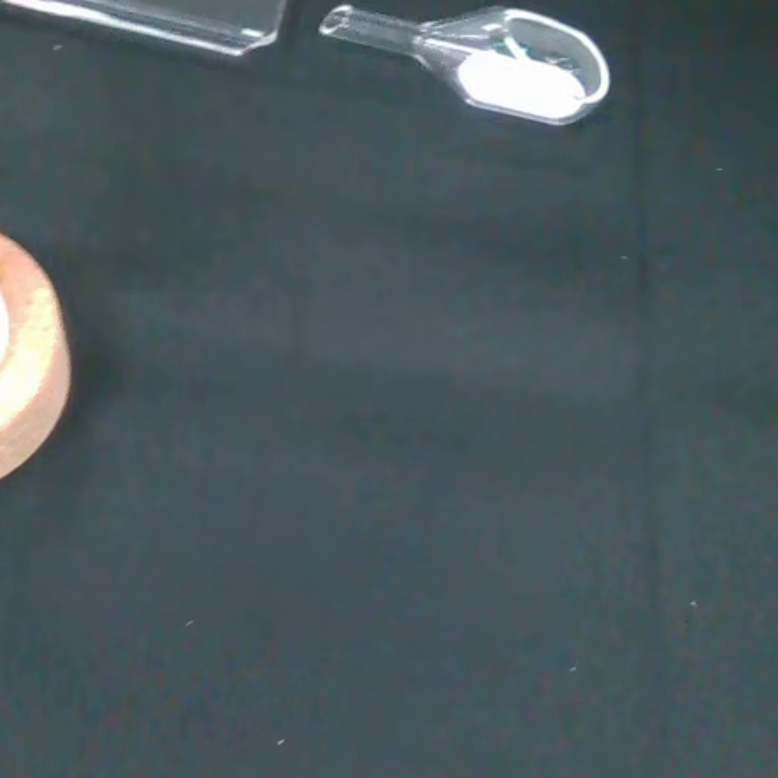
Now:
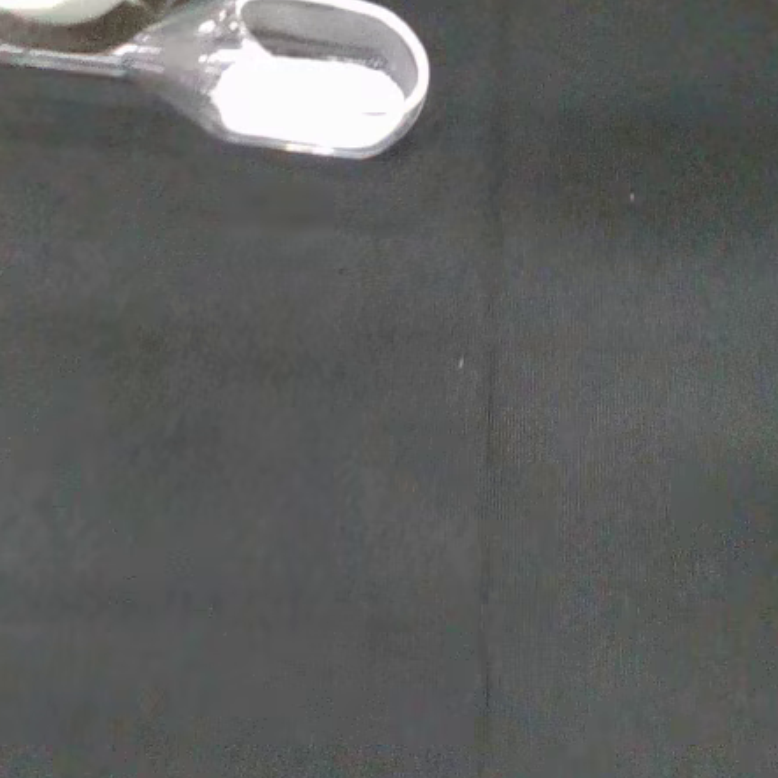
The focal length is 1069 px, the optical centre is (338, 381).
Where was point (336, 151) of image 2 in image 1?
[542, 119]
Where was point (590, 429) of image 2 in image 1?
[703, 305]
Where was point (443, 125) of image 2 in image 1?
[604, 110]
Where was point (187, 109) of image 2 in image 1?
[447, 82]
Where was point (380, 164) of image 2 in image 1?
[568, 130]
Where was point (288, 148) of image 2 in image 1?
[511, 114]
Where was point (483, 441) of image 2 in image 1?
[641, 307]
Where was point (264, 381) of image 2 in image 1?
[507, 260]
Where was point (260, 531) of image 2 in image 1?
[515, 347]
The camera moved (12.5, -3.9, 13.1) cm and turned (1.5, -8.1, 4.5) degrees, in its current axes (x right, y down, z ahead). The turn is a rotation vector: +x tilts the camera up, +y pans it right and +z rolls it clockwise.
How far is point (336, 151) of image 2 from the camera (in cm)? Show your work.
In image 1: (542, 119)
Lens distortion: small
Corrected for the turn = (542, 119) rotated by (-1.5, 8.1, -4.5) degrees = (681, 118)
Disparity in x = 681 - 336 = 345 px
Pixels from centre = 681 - 338 = 343 px
Depth = (focal length * move right - pixels from centre * move ahead) / disparity = (1069 * 12.5 - 343 * 13.1) / 345 = (13362.5 - 4493.3) / 345 = 8869.2 / 345 = 25.7 cm
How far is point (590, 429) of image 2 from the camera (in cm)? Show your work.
In image 1: (703, 305)
Lens distortion: small
Corrected for the turn = (703, 305) rotated by (-1.5, 8.1, -4.5) degrees = (874, 293)
Disparity in x = 874 - 590 = 284 px
Pixels from centre = 874 - 338 = 536 px
Depth = (focal length * move right - pixels from centre * move ahead) / disparity = (1069 * 12.5 - 536 * 13.1) / 284 = (13362.5 - 7021.6) / 284 = 6340.9 / 284 = 22.3 cm
